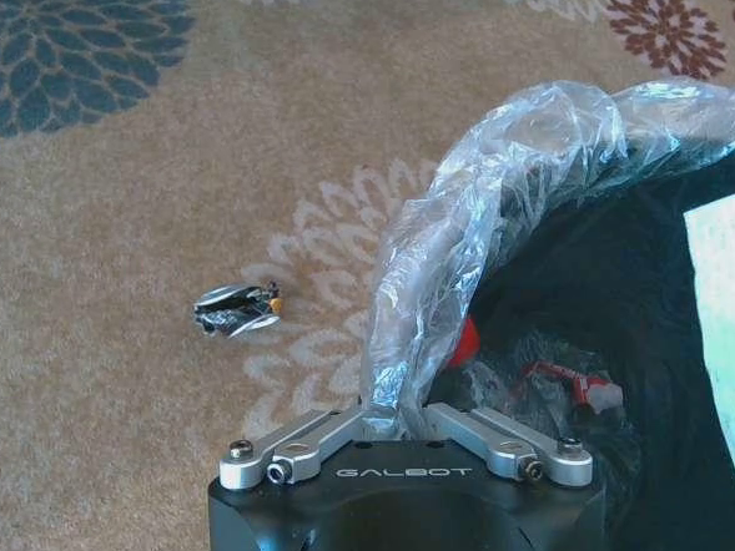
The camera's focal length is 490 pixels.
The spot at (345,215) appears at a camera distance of 55.9 centimetres.
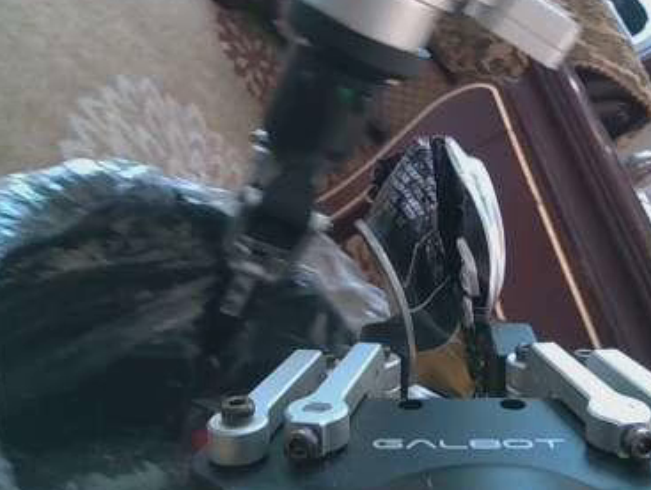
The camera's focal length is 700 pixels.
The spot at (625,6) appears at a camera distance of 298.7 centimetres.
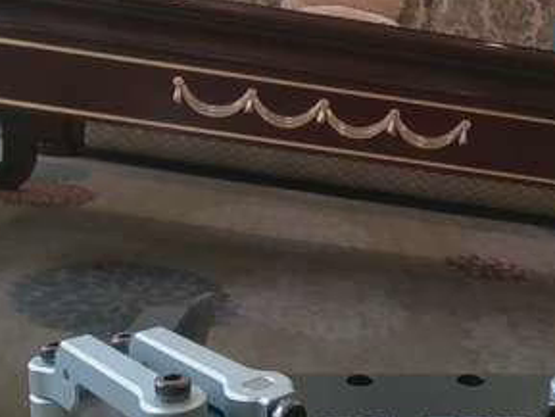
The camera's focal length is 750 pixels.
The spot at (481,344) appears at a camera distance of 129.9 centimetres.
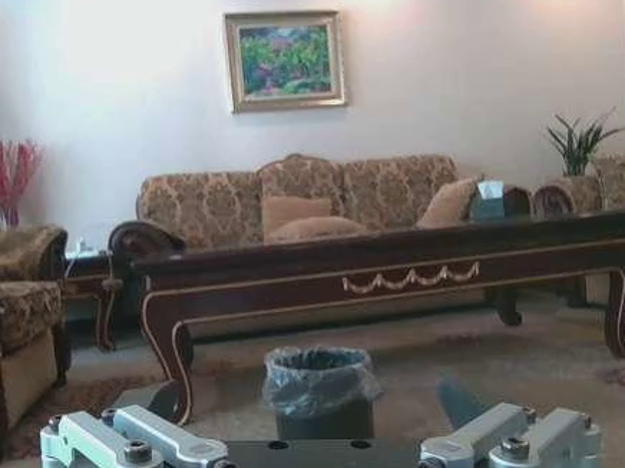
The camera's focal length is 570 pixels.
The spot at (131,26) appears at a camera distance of 369.5 centimetres.
